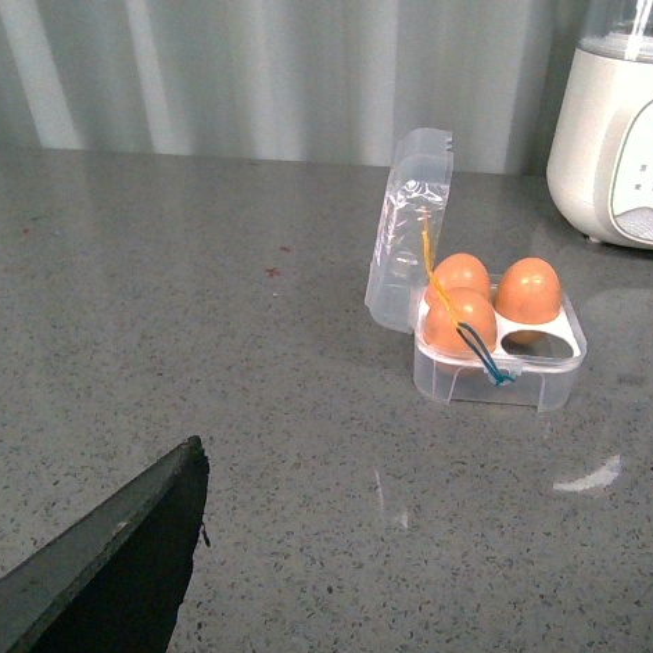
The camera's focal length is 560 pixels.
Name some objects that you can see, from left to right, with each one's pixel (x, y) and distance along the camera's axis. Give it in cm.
- brown egg: [462, 269], 34.8 cm
- brown egg: [470, 307], 31.3 cm
- brown egg: [528, 291], 34.4 cm
- clear plastic egg carton: [544, 373], 30.9 cm

